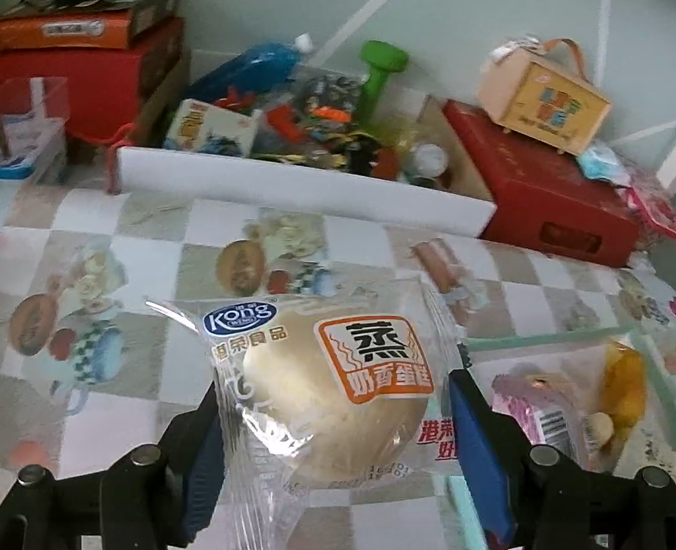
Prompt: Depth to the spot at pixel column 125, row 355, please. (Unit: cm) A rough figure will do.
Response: approximately 25 cm

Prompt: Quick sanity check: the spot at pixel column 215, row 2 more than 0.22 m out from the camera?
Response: yes

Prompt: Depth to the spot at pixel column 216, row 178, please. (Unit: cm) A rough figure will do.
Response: approximately 37 cm

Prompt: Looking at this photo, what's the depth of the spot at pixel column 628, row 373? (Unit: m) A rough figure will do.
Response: approximately 0.31 m

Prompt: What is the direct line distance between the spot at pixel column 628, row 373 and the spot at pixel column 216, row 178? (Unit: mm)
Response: approximately 440 mm

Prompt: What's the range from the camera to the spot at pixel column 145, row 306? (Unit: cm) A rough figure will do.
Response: approximately 28 cm

